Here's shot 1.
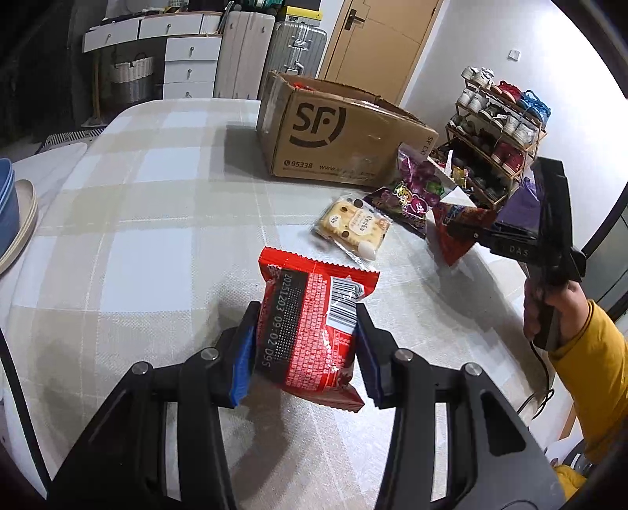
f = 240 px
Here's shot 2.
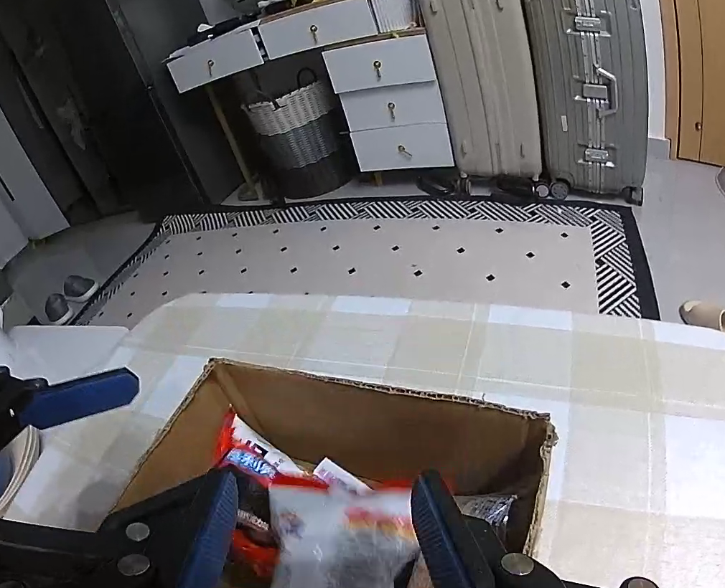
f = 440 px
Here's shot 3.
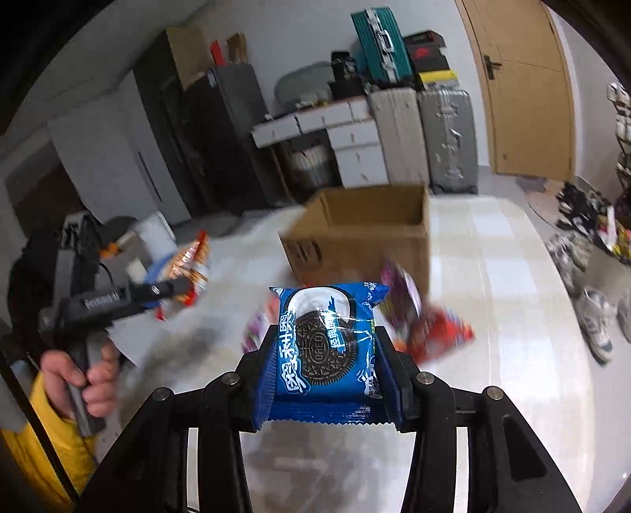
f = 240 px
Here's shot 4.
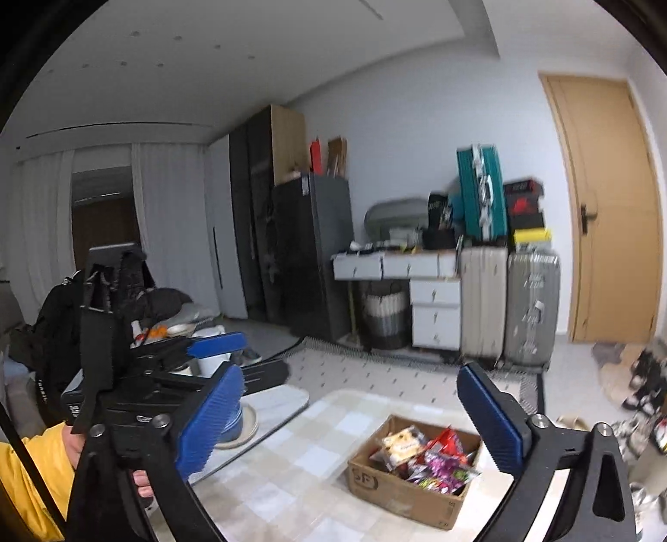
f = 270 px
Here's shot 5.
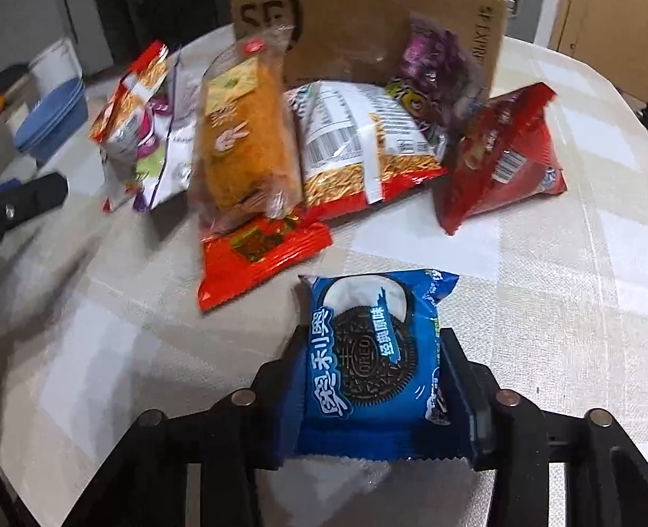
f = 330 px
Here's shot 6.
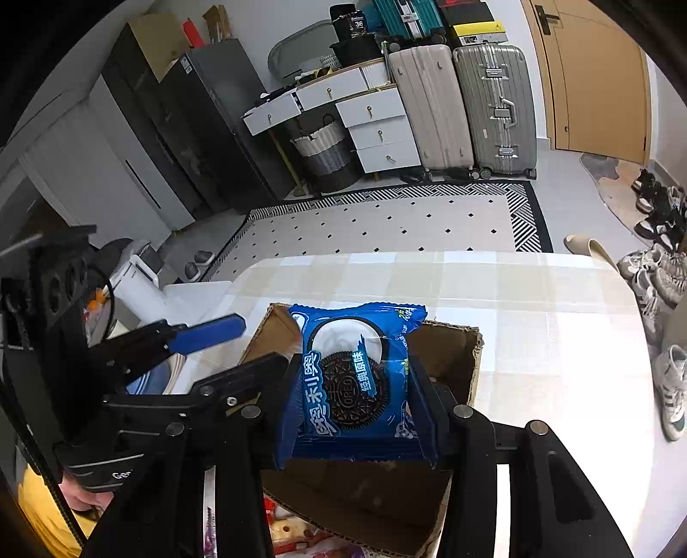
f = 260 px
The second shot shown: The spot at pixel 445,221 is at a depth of 153.2 cm.
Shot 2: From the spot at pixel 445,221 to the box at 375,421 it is 137.0 cm.
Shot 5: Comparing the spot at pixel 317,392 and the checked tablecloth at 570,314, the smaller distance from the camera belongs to the spot at pixel 317,392.
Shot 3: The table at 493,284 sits 29.4 cm from the camera.
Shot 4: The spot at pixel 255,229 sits 287.7 cm from the camera.
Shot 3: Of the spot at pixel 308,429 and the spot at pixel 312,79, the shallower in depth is the spot at pixel 308,429.
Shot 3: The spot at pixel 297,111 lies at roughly 156.6 cm from the camera.
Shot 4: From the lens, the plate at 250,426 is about 72.8 cm away.
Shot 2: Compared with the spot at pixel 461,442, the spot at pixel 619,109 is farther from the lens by 94.7 cm.
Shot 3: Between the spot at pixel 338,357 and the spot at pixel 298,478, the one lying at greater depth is the spot at pixel 298,478.
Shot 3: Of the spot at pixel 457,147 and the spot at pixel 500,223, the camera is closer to the spot at pixel 500,223.
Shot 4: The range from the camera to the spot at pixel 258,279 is 299.4 cm.
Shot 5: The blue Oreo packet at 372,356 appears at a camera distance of 9.6 cm.
